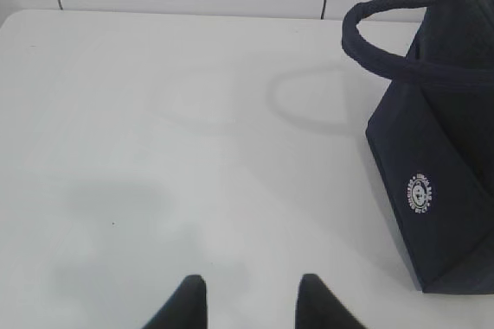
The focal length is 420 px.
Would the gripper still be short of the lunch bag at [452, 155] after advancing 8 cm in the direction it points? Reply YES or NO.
YES
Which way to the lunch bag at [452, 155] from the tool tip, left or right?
right
